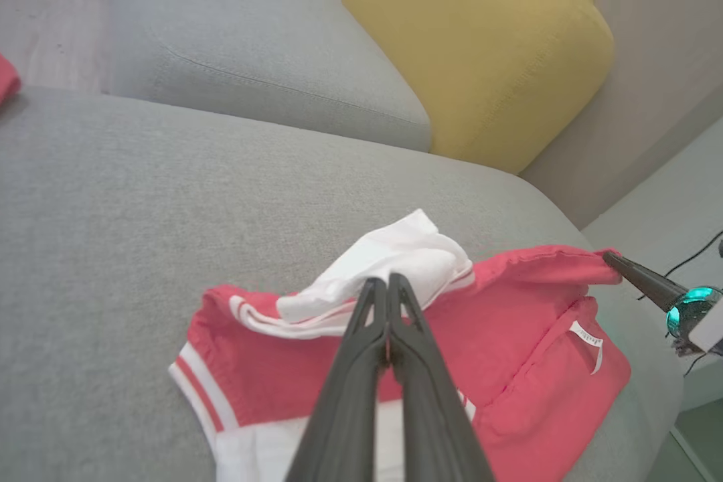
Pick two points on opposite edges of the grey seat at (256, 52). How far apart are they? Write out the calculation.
Physical size ≈ 52.6 cm
Opposite edges: (114, 26), (403, 79)
Size in the image = √((403 - 114)² + (79 - 26)²) = 294 px
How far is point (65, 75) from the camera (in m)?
0.729
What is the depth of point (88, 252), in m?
0.171
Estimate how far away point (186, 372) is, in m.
0.154
